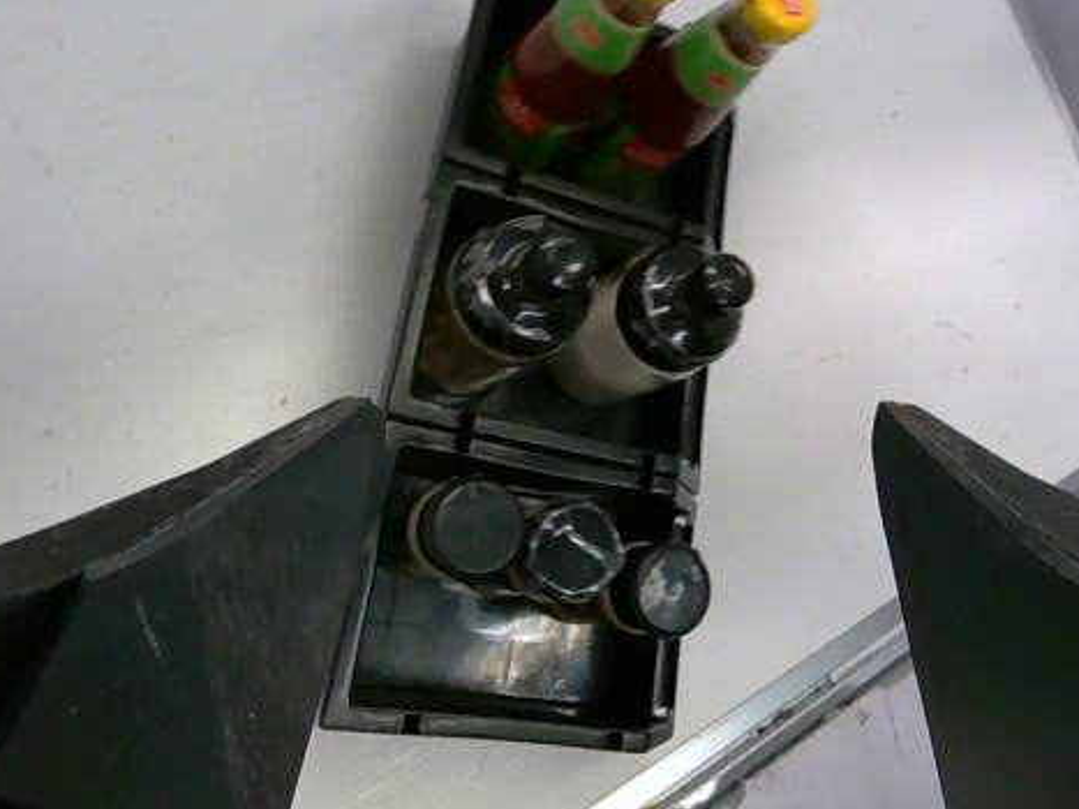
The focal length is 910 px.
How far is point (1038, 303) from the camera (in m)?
0.703
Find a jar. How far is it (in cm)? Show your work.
Position in the image: (569, 553)
Opposite edges: (542, 591), (604, 513)
Apparent size = sqrt((604 - 542)^2 + (591 - 513)^2) = 100 px
Physical size ≈ 4.0 cm
Distance from the camera = focal length * physical size / apparent size = 910 * 4.0 / 100 = 36.4 cm
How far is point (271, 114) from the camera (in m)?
0.462
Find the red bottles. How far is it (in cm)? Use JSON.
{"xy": [655, 54], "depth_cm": 43.5}
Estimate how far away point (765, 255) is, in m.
0.590
